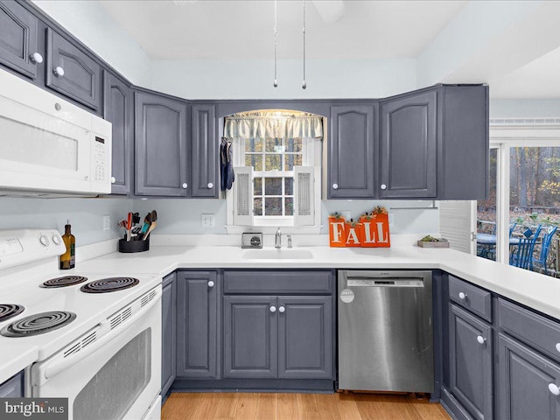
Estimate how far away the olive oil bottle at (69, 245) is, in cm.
173.5
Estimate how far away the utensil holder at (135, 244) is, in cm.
227.9
